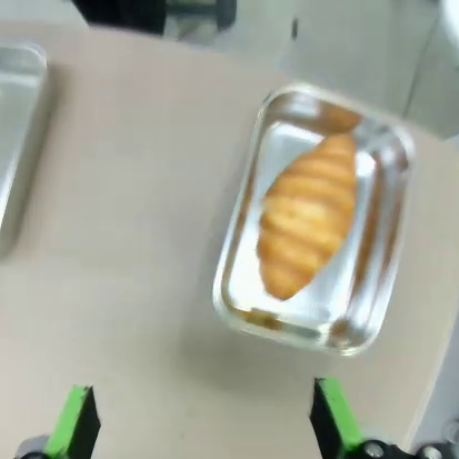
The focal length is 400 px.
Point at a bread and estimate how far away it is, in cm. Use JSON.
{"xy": [307, 217], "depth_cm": 28.0}
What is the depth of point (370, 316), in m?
0.283
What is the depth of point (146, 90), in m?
0.321
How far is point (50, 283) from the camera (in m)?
0.327
